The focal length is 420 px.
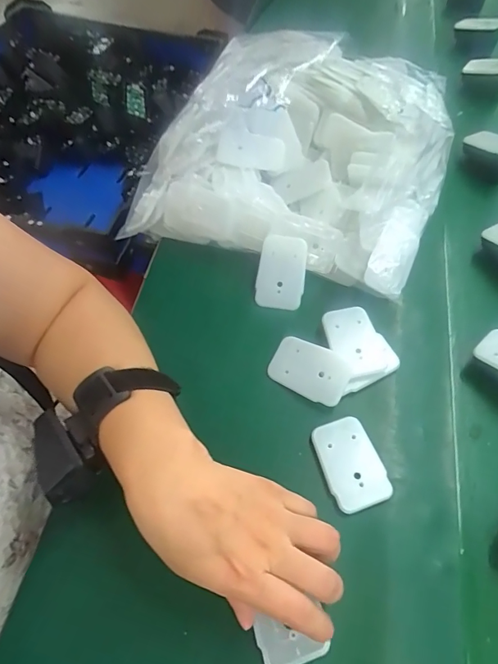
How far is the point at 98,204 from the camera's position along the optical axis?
75.7cm

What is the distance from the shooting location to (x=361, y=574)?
280mm

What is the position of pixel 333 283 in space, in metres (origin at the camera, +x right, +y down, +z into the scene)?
(0.084, -0.046, 0.409)

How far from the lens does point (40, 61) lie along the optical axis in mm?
803

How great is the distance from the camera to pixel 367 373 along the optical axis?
0.347m

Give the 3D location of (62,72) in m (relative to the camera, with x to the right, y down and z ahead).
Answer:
(-0.322, -0.453, 0.799)

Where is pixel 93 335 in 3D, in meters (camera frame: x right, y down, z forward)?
(-0.113, 0.004, 0.322)

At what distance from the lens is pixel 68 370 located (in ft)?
1.056

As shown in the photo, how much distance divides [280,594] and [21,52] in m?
0.959

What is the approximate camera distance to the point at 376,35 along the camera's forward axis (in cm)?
81.8

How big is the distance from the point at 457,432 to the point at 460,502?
5.6 centimetres

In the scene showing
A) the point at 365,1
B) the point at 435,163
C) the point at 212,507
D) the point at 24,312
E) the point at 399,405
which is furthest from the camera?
the point at 365,1

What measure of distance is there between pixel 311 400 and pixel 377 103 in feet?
1.050

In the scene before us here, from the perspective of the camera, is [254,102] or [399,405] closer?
[399,405]

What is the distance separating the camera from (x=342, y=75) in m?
0.452

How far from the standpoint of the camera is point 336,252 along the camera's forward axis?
1.306ft

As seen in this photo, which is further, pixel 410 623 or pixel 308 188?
pixel 308 188

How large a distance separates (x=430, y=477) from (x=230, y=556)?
170mm

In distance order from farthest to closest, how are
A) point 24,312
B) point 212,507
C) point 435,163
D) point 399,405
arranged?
point 435,163 > point 399,405 > point 24,312 > point 212,507

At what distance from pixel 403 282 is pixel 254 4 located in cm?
105.0

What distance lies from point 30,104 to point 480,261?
73.5 centimetres

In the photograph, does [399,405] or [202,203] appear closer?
[399,405]

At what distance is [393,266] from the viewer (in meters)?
0.384
